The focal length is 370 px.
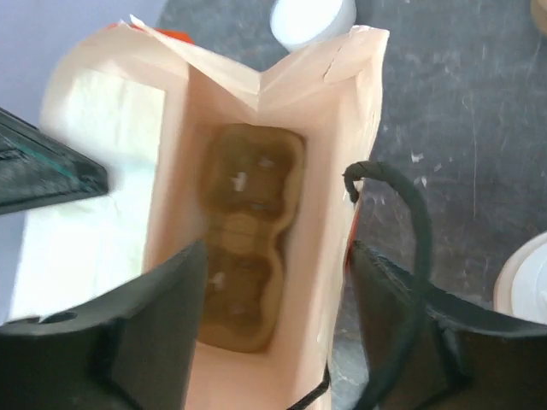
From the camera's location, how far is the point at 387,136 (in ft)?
1.219

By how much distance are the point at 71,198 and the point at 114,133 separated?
34 millimetres

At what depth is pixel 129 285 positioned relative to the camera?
98 millimetres

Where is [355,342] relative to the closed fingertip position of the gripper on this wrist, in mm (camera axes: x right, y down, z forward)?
(75, 113, 197)

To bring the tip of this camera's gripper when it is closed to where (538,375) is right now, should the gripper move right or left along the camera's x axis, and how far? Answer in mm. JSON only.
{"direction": "right", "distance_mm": 33}

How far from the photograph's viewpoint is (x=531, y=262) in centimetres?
19.0

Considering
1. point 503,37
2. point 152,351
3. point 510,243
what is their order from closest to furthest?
point 152,351 → point 510,243 → point 503,37

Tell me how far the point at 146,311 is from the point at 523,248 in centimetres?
20.1

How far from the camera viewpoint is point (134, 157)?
0.169 m

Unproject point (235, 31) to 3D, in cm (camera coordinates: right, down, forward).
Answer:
(-5.3, -24.6, 52.3)

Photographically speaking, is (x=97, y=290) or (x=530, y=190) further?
(x=530, y=190)

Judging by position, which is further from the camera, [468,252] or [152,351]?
[468,252]

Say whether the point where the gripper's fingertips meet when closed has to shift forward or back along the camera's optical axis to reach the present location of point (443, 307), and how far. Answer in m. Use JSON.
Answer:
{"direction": "back", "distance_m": 0.071}

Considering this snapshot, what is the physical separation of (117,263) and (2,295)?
682 mm

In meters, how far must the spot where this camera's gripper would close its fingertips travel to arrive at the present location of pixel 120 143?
0.086

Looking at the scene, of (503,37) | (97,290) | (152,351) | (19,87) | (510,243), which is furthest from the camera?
(19,87)

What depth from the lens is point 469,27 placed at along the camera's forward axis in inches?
13.74

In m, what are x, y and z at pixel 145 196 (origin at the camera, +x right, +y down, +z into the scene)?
(-0.058, -0.004, 0.169)

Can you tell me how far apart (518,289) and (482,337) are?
0.168m

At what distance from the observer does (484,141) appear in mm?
322

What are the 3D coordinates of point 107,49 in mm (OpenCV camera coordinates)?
(-73, -69, 163)

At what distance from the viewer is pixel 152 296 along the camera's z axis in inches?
3.55

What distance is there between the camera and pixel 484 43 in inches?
13.35

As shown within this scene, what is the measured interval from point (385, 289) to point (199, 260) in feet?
0.232

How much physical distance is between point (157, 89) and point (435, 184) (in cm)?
26.5

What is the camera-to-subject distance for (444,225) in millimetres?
326

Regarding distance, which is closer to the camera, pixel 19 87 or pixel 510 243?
pixel 510 243
